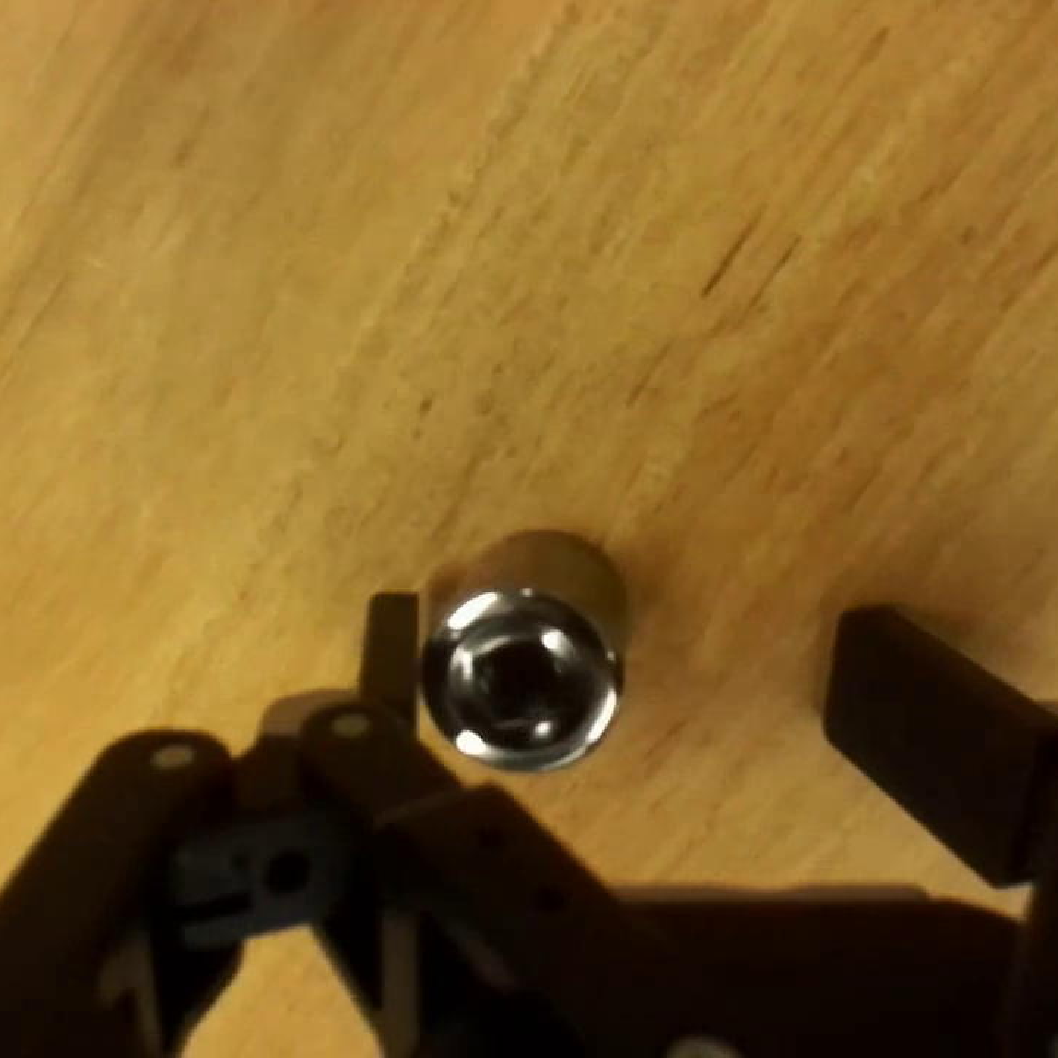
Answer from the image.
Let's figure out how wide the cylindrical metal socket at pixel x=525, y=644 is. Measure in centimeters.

Roughly 2.7 centimetres.

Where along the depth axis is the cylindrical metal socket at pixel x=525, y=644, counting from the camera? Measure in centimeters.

Roughly 14.5 centimetres.

